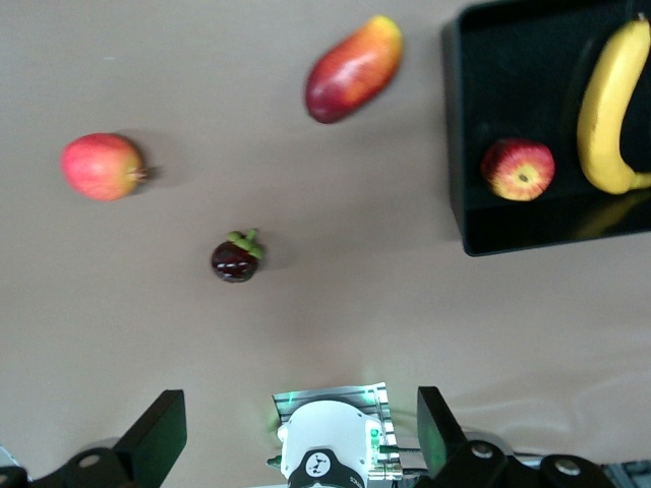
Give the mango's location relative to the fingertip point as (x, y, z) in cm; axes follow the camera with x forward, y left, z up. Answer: 21.9, -3.5, 23.6
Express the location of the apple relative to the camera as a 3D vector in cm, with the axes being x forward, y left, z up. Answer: 41.9, -20.5, 8.5
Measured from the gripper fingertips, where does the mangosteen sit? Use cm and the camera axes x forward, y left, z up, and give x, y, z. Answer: 33.4, 10.7, 4.7
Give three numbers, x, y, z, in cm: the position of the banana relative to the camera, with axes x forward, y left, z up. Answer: 41.4, -29.6, 14.3
